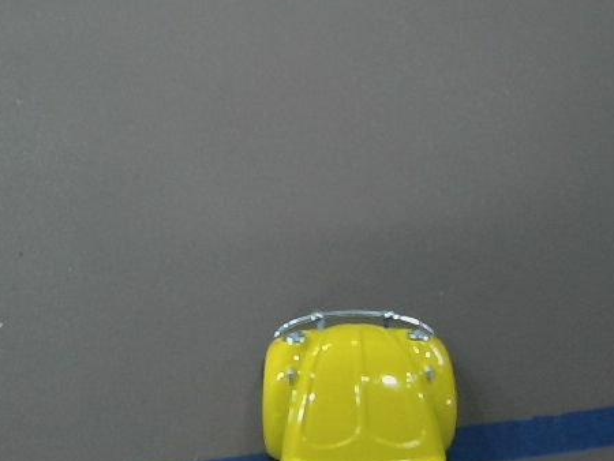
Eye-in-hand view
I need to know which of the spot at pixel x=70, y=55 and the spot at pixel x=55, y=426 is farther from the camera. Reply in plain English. Depth comparison of the spot at pixel x=70, y=55 and the spot at pixel x=55, y=426: the farther is the spot at pixel x=70, y=55.
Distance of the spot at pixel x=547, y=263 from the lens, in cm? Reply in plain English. Along the camera's viewing axis, the spot at pixel x=547, y=263 is 18.6 cm out.
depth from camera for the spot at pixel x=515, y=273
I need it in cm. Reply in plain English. The z-distance from the camera to the spot at pixel x=515, y=273 is 18.5 cm.
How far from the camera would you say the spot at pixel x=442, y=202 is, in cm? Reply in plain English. The z-distance from the camera to the spot at pixel x=442, y=202 is 19.1 cm.
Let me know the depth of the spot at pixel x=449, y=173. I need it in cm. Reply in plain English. The spot at pixel x=449, y=173 appears at a camera distance of 19.4 cm.
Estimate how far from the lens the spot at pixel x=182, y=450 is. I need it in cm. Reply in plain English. Measured from the camera, the spot at pixel x=182, y=450 is 16.9 cm away.
